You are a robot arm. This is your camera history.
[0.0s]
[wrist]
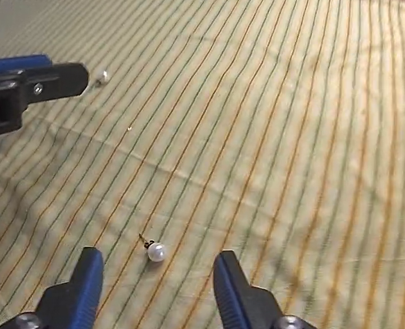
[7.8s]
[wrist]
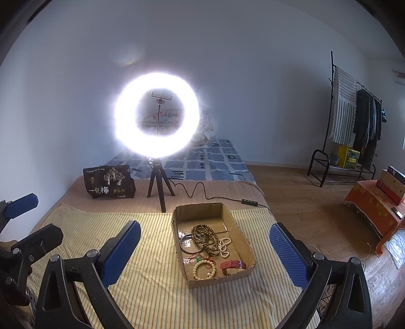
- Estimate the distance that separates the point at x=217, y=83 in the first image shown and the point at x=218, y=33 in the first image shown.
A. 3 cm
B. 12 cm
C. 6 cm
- C
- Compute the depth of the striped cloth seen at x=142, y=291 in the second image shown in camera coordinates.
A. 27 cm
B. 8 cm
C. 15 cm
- A
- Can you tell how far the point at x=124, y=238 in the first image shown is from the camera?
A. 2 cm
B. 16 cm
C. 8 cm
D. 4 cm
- B
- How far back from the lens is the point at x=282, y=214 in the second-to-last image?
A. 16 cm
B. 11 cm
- A
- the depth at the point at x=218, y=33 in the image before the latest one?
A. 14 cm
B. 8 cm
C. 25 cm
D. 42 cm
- C
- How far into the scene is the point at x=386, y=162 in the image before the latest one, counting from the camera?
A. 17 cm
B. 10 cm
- A
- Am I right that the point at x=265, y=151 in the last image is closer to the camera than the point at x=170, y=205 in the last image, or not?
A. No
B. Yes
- A
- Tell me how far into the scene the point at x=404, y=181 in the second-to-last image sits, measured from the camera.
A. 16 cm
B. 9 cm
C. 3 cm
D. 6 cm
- A
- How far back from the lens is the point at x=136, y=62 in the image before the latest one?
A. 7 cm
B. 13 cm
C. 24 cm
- C
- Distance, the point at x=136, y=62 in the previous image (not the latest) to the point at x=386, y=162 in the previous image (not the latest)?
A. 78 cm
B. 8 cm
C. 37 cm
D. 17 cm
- D
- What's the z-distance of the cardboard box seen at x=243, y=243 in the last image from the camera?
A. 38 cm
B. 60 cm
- A
